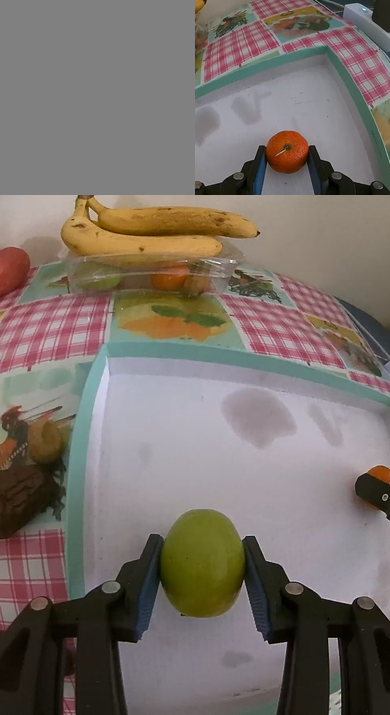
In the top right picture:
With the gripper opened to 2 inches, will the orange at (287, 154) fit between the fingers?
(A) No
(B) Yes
B
